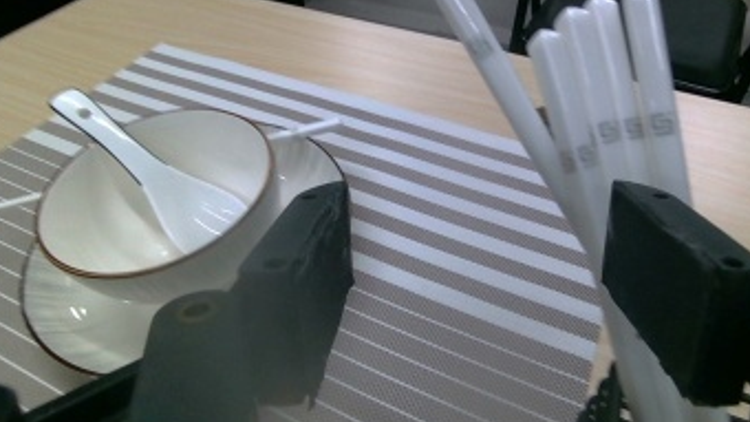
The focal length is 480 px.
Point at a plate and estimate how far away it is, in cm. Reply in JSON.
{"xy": [87, 325], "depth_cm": 25.5}
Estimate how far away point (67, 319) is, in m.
0.252
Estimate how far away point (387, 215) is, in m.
0.324
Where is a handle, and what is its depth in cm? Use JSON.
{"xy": [80, 111], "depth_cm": 26.4}
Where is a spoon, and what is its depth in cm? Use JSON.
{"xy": [197, 208], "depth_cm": 27.5}
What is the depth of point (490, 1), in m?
1.876
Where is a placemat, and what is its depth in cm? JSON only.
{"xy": [464, 347], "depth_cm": 26.1}
